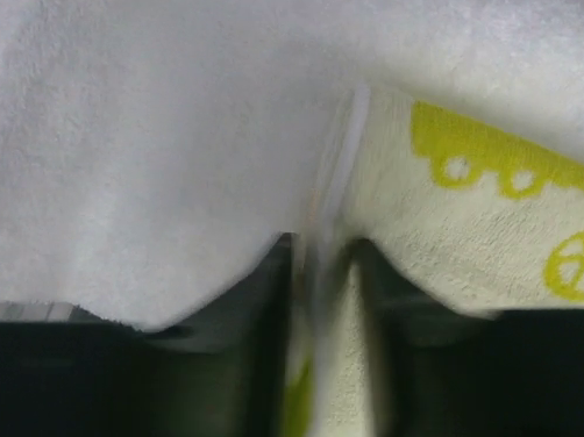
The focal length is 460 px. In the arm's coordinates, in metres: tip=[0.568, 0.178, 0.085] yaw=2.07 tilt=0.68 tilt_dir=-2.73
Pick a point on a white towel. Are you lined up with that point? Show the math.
White towel: pixel (164, 59)
Going straight down, the gripper lands at: (327, 246)
Offset right in the image ≈ -0.044 m
Offset up in the image ≈ 0.058 m
Image right, in the arm's axes = (cos(yaw), sin(yaw)) = (cos(2.07), sin(2.07)) = (-0.479, 0.878)
Image up, in the arm's axes = (-sin(yaw), cos(yaw)) = (-0.878, -0.479)
Move = offset right · image right + offset up · image up = -0.044 · (-0.479, 0.878) + 0.058 · (-0.878, -0.479) = (-0.030, -0.066) m
Target = tip + move = (0.568, 0.178) + (-0.030, -0.066) = (0.538, 0.112) m
Length of the move = √((-0.030)² + (-0.066)²) = 0.072 m
Lined up (within 0.02 m)? 0.072 ≥ 0.02, so no
